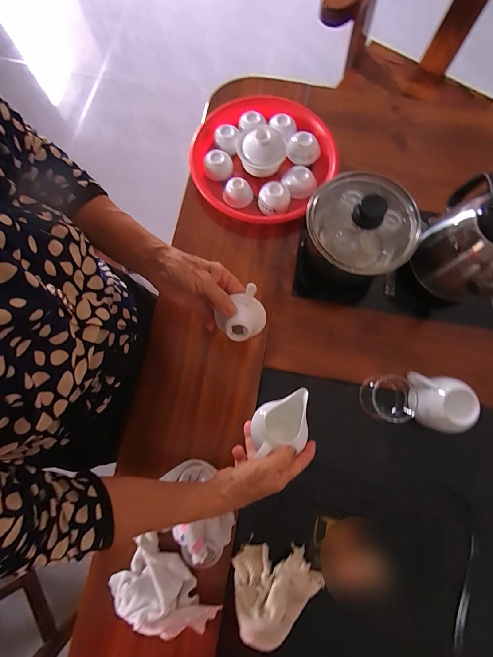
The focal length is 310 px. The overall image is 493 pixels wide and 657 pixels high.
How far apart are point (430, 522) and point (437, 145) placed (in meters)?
0.639

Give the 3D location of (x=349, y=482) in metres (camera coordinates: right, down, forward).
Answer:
(0.154, 0.230, 0.467)

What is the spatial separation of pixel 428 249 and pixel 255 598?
55.7 cm

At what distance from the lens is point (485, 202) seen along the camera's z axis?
41.9cm

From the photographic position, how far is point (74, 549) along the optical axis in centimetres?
29.9

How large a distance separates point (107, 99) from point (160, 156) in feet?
1.368

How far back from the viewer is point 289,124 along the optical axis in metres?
0.570

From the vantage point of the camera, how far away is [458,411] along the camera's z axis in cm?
42.1

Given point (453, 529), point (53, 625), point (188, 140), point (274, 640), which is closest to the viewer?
point (274, 640)

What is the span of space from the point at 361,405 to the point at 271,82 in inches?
26.23

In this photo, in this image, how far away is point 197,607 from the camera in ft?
1.301

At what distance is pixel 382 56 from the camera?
110.1cm

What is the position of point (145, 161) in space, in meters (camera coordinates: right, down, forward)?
(-0.484, -0.797, 1.497)

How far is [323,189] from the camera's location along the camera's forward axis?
1.613 ft

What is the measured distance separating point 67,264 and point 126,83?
176.3 centimetres

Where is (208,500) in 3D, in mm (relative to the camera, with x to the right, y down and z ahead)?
(-42, 190, 345)

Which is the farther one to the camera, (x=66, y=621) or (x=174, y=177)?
(x=174, y=177)

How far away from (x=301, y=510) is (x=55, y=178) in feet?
1.729

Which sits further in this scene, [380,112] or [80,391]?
[380,112]

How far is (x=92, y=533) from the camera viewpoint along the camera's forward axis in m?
0.301

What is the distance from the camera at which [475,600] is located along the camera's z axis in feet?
1.440

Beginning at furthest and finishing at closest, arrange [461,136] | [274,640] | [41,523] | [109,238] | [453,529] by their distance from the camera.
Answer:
[461,136] → [453,529] → [274,640] → [109,238] → [41,523]

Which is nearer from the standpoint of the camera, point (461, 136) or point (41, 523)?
point (41, 523)
